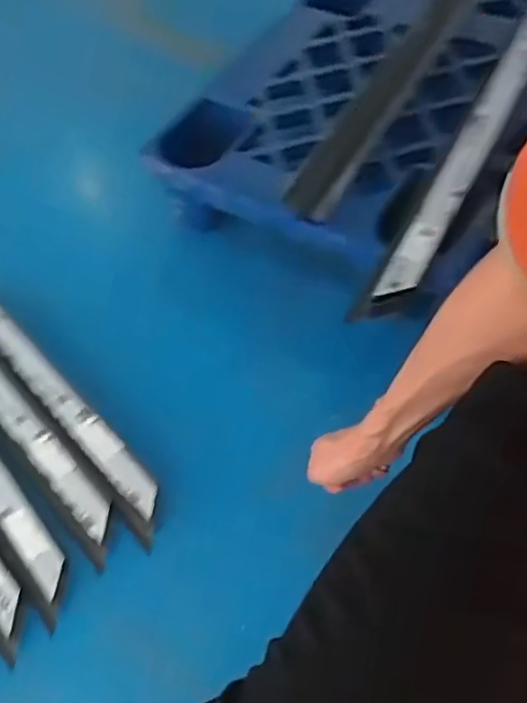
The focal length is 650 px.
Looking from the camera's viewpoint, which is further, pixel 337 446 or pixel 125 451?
pixel 125 451

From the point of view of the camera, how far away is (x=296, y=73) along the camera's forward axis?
4.027ft

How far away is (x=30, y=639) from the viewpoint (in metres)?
0.72

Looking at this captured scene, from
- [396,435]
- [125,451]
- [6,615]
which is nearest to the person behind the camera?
[396,435]

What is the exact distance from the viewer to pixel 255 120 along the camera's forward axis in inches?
45.87

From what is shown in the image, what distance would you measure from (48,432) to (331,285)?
475 mm

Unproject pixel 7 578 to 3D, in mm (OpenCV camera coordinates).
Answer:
(-313, 277, 733)

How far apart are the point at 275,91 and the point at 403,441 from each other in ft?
2.54

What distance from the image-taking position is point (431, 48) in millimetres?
1257

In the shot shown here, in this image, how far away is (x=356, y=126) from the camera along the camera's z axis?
3.772ft

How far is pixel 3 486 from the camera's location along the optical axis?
0.80 meters

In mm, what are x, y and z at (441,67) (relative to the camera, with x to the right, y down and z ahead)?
(284, -460, 1219)

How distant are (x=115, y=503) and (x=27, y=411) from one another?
0.616 ft

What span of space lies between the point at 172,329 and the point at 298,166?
345mm

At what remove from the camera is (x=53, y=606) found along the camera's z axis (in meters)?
0.74

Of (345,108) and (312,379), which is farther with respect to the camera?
(345,108)

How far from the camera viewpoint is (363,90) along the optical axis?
47.41 inches

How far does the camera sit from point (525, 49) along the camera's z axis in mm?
1189

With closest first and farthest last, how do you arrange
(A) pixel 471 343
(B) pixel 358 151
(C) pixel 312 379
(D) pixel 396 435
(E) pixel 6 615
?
(A) pixel 471 343
(D) pixel 396 435
(E) pixel 6 615
(C) pixel 312 379
(B) pixel 358 151

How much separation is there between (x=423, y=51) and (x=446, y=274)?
0.49 m

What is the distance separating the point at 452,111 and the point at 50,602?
0.98 metres

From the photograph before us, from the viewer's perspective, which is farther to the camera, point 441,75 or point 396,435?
point 441,75

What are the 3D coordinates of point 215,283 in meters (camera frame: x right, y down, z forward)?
(-0.084, -0.109, 1.115)
